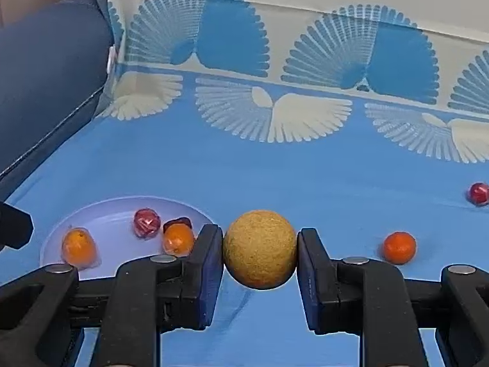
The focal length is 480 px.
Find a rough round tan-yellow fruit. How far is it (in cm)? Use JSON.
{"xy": [259, 244], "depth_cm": 13.1}
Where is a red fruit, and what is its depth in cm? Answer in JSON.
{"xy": [480, 195], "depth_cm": 59.3}
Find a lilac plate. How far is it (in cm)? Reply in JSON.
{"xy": [106, 218], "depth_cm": 54.8}
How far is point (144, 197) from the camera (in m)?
0.57
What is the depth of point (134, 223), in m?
0.53
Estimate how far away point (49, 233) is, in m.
0.52
